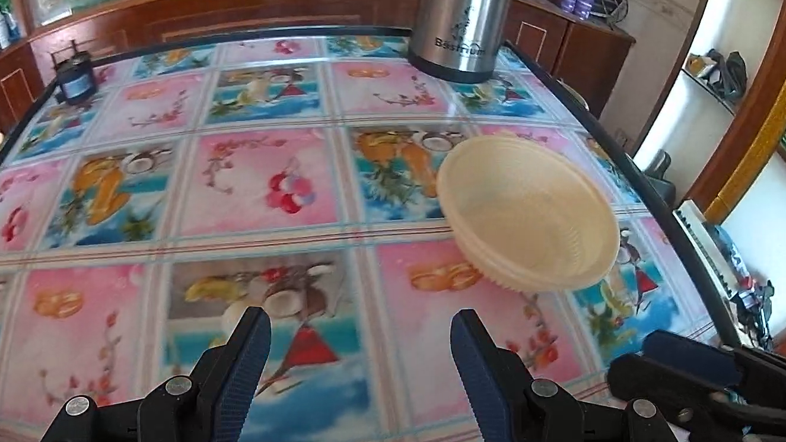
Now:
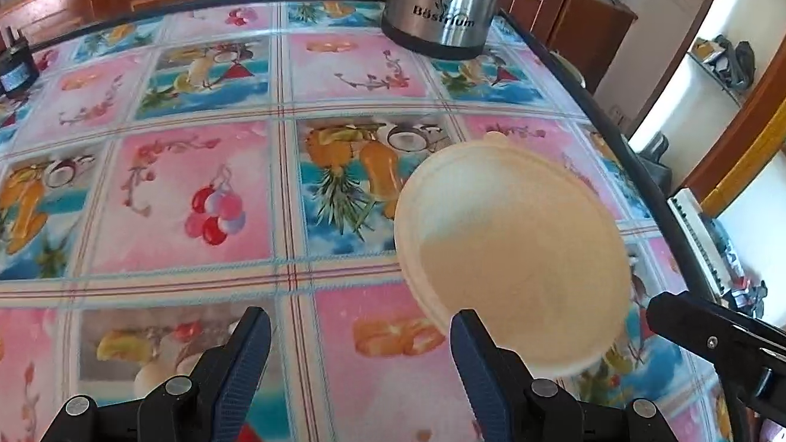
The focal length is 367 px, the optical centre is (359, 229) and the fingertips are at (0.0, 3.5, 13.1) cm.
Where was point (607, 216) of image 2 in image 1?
[602, 198]
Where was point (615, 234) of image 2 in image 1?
[609, 210]
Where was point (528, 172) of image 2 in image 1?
[534, 163]
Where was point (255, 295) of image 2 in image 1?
[328, 248]
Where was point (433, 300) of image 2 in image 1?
[472, 248]
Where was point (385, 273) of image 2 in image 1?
[429, 233]
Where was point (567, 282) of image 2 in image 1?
[572, 244]
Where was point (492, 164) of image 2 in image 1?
[504, 157]
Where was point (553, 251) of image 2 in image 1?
[559, 222]
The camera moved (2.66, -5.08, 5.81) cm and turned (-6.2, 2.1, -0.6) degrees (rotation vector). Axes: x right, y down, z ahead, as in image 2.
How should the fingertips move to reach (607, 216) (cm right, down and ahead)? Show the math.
Same point in image 1: (602, 198)
Lens distortion: too large to triangulate
Depth by eye ≈ 19.1 cm
Right of the camera ≈ 15.5 cm
Down from the camera ≈ -0.8 cm
Offset = (right, down, depth) - fingertips = (15.5, -0.8, 19.1) - (0.0, 3.5, 13.1) = (15.5, -4.3, 6.0) cm
Would closing now pinch that exact spot? no
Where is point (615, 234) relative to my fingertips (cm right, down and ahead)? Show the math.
Same point in image 1: (609, 210)
Lens distortion: too large to triangulate
Depth by eye ≈ 18.5 cm
Right of the camera ≈ 15.7 cm
Down from the camera ≈ 0.3 cm
Offset = (right, down, depth) - fingertips = (15.7, 0.3, 18.5) - (0.0, 3.5, 13.1) = (15.7, -3.2, 5.4) cm
Would closing now pinch that exact spot? no
